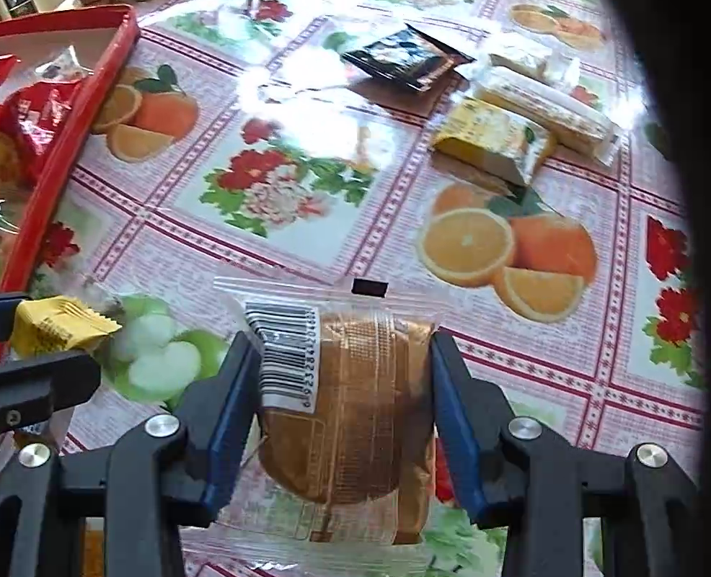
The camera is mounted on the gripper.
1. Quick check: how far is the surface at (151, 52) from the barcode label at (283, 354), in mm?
277 millimeters
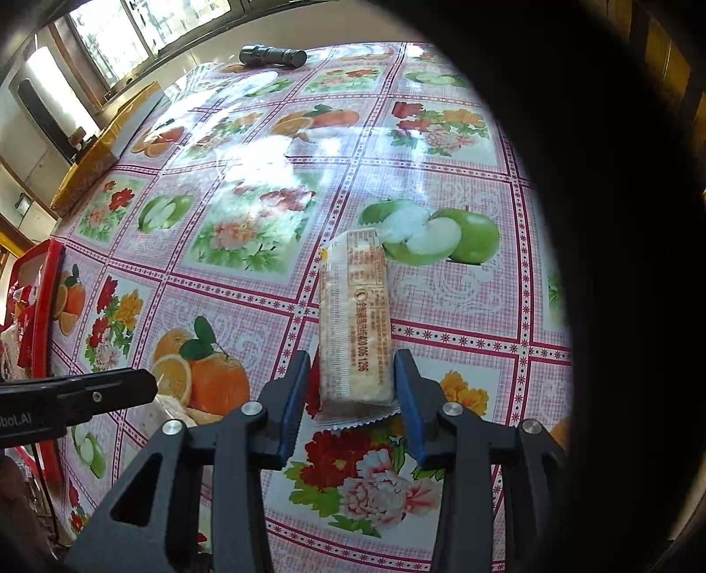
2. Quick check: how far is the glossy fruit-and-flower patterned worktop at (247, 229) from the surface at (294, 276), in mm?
57 millimeters
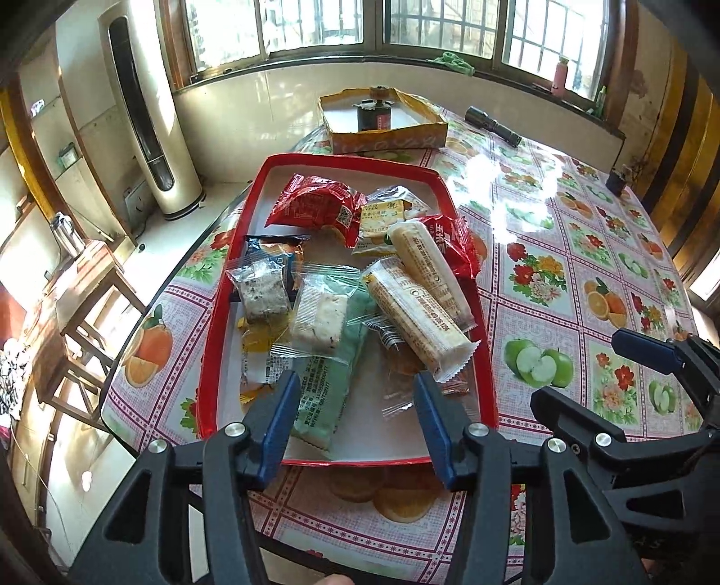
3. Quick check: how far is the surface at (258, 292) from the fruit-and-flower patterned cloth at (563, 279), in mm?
345 millimeters
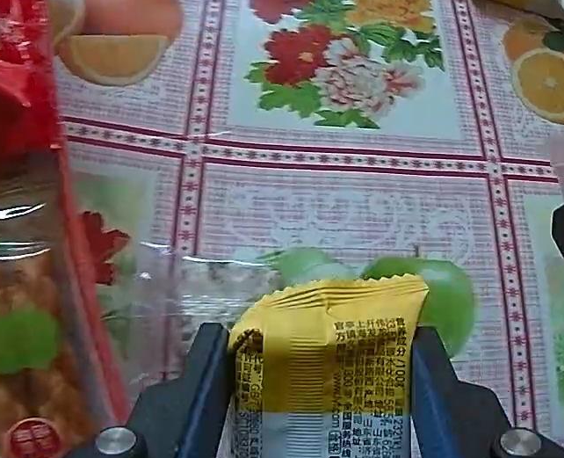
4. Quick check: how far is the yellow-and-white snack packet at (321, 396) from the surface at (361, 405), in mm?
9 millimeters
